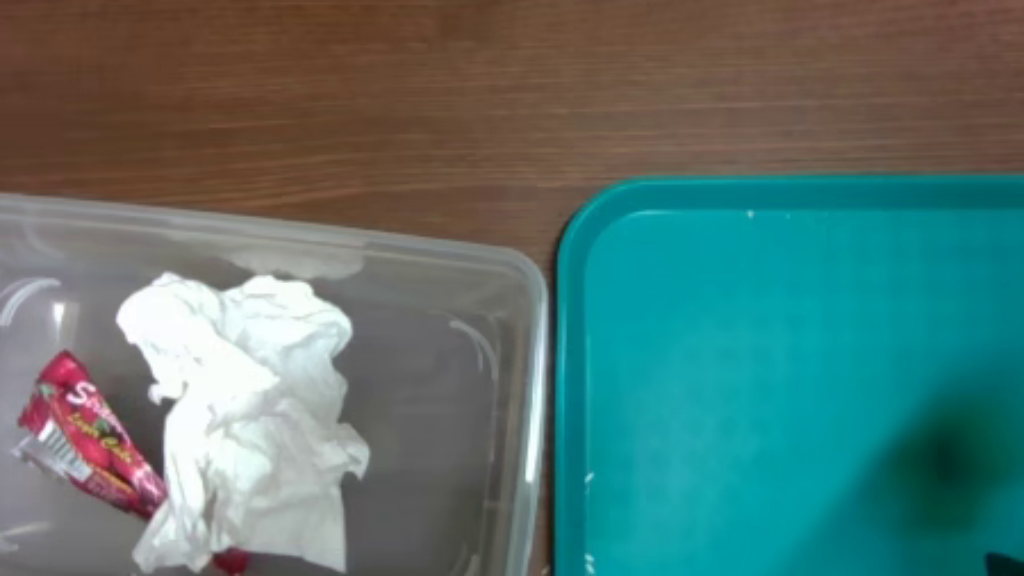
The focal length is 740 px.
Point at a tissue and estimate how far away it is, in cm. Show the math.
Position in the image: (240, 344)
Edge pixels: (242, 285), (242, 547)
Size in pixels = 547 - 285 = 262 px
True size: about 12.5 cm
Depth = focal length * true size / size in pixels = 740 * 12.5 / 262 = 35.3 cm
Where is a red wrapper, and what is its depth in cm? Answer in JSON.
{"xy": [78, 447], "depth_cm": 35.2}
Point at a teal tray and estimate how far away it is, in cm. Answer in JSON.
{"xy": [827, 333], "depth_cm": 38.5}
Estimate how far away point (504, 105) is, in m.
0.41
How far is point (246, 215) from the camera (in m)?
0.41
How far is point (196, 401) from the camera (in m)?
0.32
